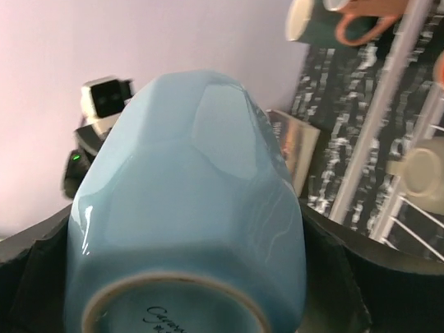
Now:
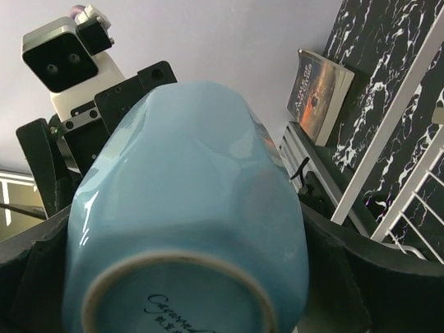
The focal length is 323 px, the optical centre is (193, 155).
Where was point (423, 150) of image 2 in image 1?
[386, 198]
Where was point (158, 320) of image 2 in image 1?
moved
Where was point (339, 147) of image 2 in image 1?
[311, 198]
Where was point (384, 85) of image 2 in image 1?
[347, 141]
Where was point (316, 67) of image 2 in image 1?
[285, 124]
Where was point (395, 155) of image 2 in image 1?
[364, 204]
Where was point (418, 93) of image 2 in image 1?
[375, 147]
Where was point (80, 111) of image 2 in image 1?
moved
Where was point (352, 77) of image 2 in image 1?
[318, 133]
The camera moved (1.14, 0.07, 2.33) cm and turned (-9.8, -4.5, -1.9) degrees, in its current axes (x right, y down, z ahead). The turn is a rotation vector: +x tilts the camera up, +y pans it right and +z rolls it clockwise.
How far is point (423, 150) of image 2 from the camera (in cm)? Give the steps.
Match in image 1: (386, 198)
Lens distortion: small
Corrected for the turn = (386, 198) rotated by (9.8, 4.5, 1.9) degrees = (419, 150)
Shift in x = 419 − 423 = -4 px, too small to triangulate
Depth ≈ 38.1 cm
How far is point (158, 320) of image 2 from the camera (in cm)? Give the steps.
Match in image 1: it moved, so can't triangulate
Depth ≈ 7.9 cm
